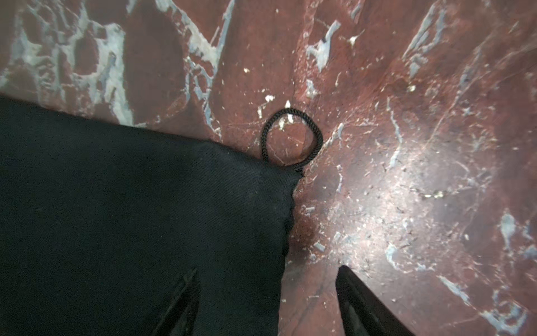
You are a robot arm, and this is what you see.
Prompt: Which direction, left or right, aligns the end effector with the flat black pouch at pixel column 131, row 218?
A: left B: right
Response: A

Prompt: Determine the axial distance between the fingertips and the flat black pouch at pixel column 131, row 218.
A: 1.5in B: 0.8in C: 2.8in
Response: A

